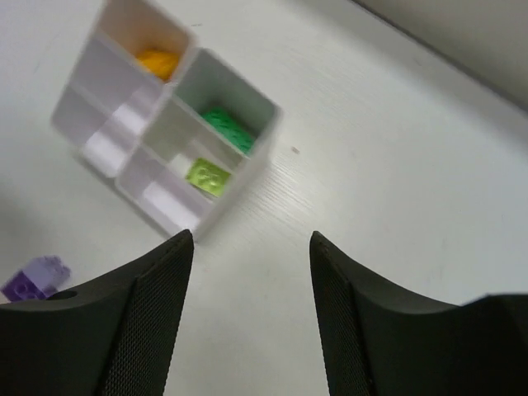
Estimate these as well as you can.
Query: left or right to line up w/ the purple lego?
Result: left
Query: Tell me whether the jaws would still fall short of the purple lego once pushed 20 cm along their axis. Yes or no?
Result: no
